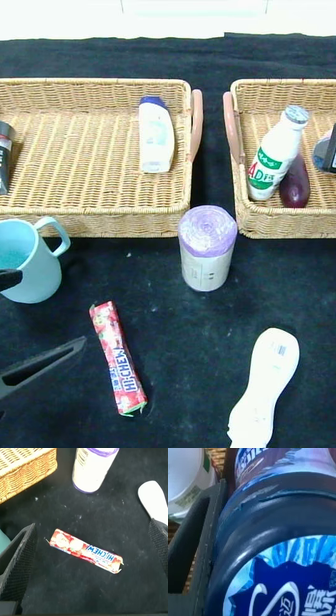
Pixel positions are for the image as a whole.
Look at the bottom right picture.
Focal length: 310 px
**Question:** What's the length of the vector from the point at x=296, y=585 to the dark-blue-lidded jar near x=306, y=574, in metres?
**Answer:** 0.003 m

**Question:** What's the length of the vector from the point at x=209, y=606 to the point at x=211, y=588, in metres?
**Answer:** 0.004 m

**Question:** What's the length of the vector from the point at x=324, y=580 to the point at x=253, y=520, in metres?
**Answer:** 0.021 m

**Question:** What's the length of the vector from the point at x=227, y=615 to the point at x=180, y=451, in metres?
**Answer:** 0.083 m

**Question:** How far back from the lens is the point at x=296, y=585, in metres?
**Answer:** 0.070 m

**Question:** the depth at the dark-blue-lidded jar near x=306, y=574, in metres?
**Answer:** 0.070 m

